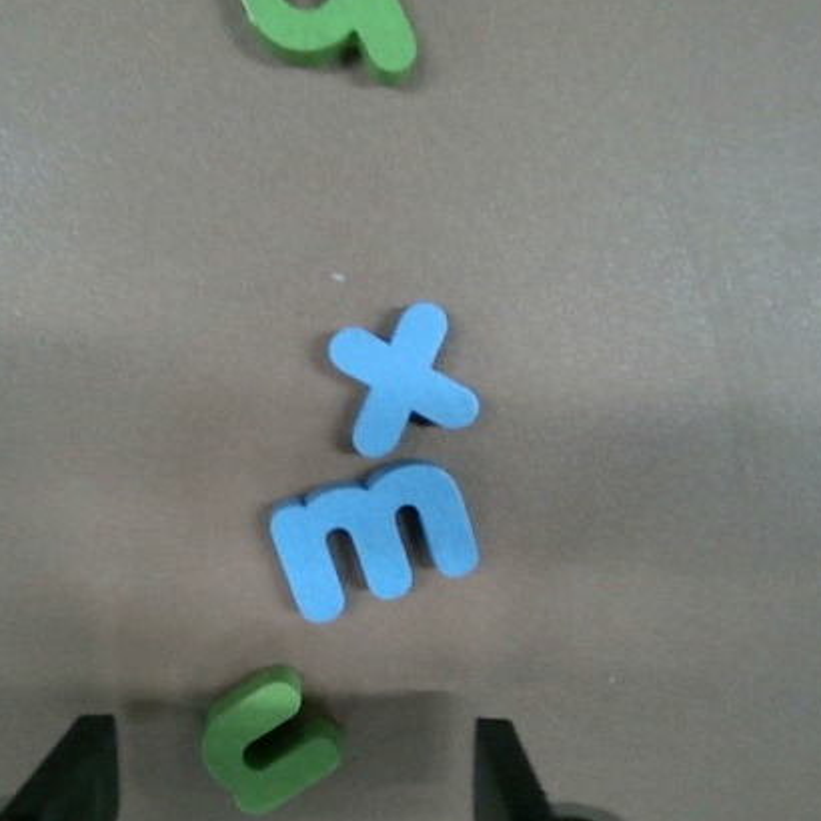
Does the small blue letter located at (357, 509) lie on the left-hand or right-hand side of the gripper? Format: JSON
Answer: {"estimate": "right"}
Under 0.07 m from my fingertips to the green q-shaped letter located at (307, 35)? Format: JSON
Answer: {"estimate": false}
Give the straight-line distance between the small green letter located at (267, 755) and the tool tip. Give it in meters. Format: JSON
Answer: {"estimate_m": 0.011}
